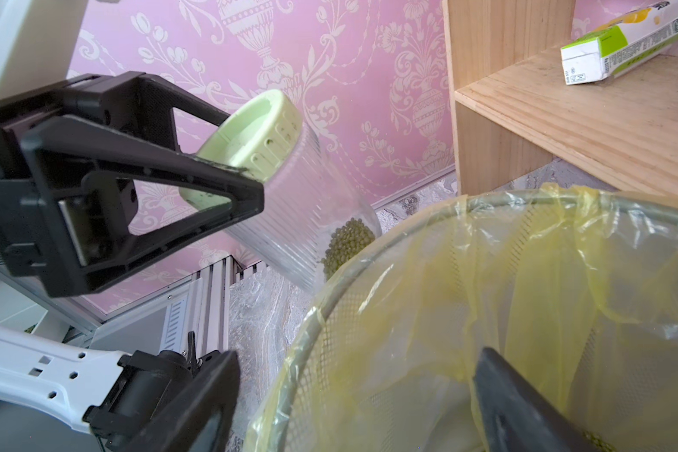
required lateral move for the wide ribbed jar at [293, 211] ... Left.
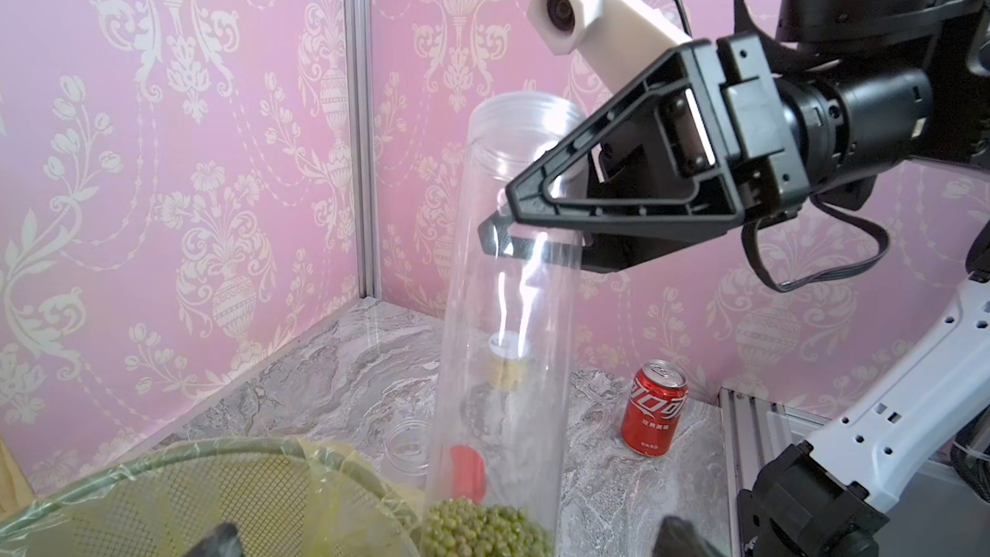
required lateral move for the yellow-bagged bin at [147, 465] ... Left.
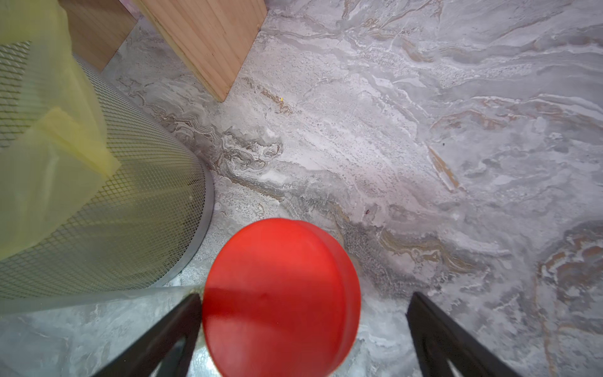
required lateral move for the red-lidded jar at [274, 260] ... Left.
